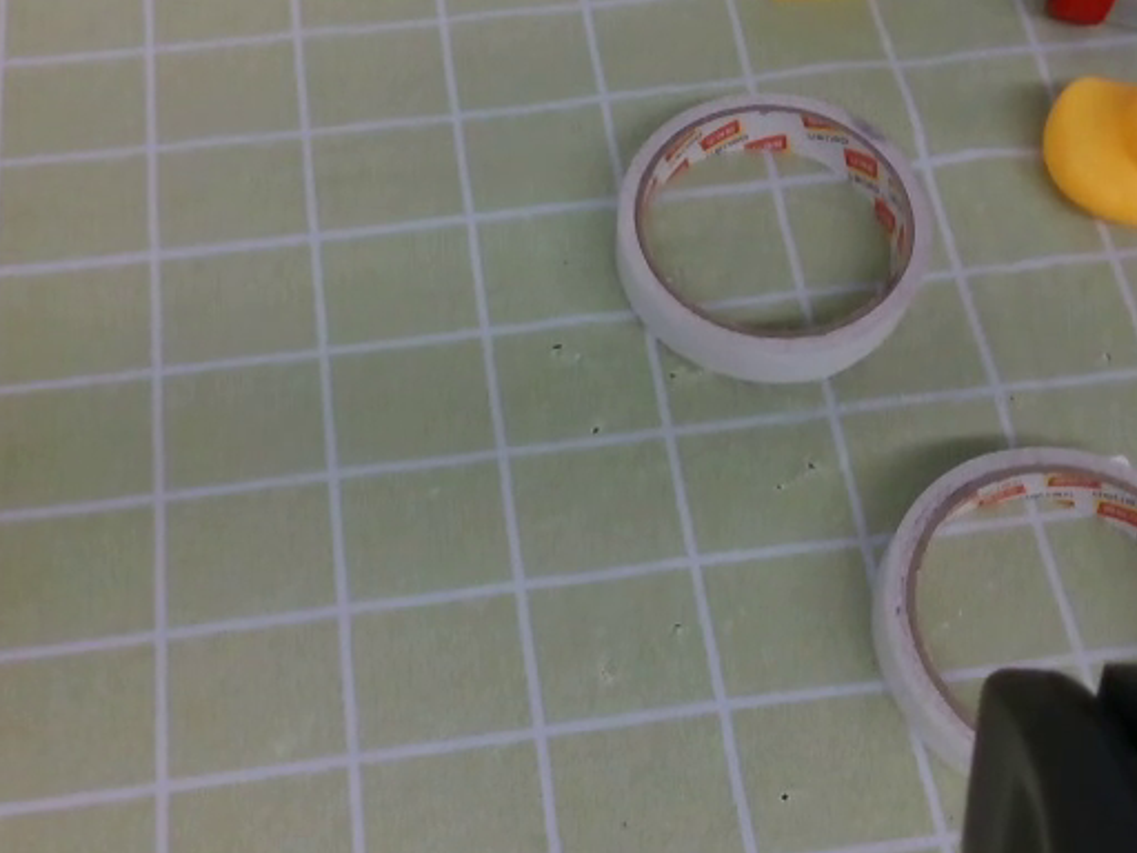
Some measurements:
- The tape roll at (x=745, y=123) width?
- 10.1 centimetres
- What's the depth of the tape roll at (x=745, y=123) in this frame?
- 46.5 centimetres
